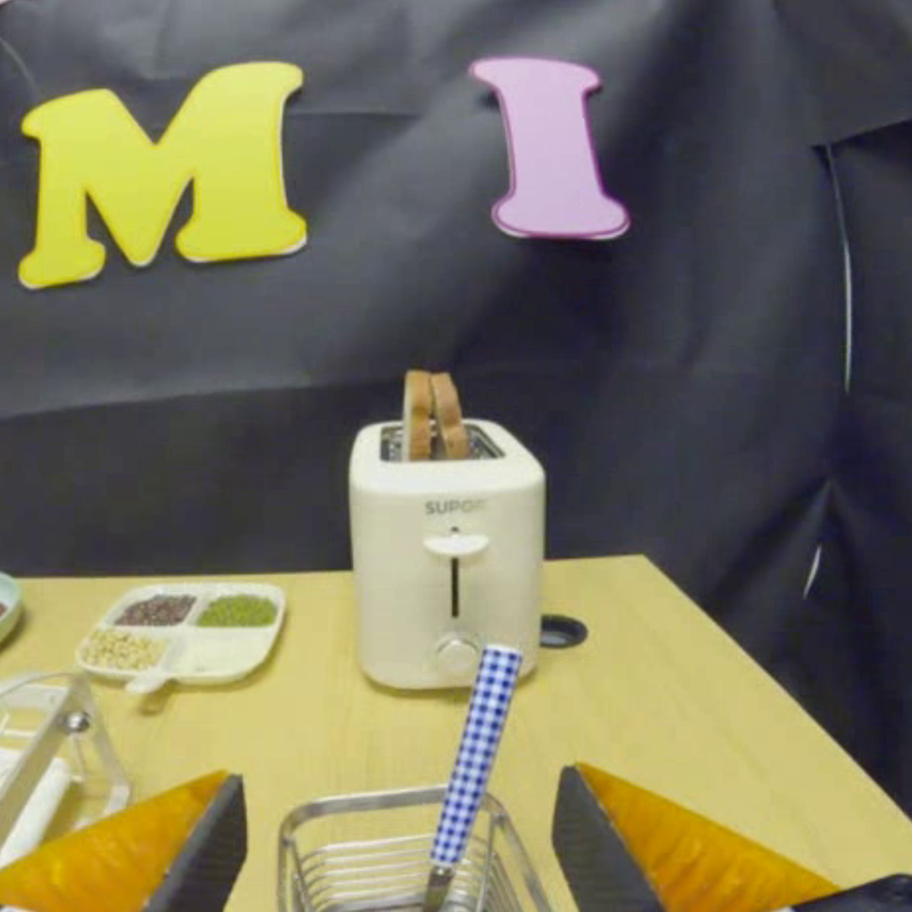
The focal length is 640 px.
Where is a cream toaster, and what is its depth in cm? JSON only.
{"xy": [447, 514], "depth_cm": 35.0}
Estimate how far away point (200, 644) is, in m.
0.468
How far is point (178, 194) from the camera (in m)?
0.561
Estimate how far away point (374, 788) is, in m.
0.329
